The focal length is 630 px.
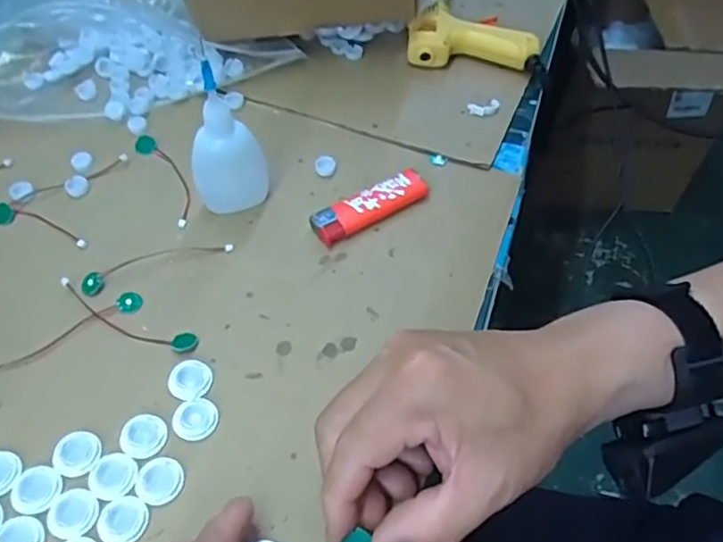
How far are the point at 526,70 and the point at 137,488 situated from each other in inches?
16.19

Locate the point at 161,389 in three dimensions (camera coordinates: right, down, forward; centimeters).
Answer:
(-10.8, 6.4, 34.5)

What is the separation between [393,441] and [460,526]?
48 millimetres

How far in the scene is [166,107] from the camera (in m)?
0.481

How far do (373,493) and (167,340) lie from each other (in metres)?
0.150

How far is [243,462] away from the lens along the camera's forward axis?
0.324 m

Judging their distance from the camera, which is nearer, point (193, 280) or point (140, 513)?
point (140, 513)

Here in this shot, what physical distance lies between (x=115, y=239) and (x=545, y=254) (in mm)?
1069

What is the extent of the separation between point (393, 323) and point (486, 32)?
0.899 feet

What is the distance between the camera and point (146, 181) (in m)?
0.439

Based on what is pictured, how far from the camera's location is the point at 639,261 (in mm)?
1322

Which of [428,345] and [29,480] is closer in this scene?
[428,345]

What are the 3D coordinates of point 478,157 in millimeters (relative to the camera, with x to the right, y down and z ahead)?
(84, -81, 452)

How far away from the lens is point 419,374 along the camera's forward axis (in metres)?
0.265

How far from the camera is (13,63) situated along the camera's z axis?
0.487m

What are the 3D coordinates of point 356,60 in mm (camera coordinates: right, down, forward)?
(-4, -173, 522)

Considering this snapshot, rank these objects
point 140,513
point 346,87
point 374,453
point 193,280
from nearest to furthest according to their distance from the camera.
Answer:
point 374,453
point 140,513
point 193,280
point 346,87

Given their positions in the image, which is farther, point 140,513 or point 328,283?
point 328,283

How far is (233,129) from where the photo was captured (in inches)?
14.86

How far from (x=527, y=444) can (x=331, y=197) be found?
0.738 feet

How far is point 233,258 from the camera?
1.321 ft

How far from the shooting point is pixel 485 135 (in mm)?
470

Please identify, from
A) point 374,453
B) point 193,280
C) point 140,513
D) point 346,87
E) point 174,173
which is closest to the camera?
point 374,453
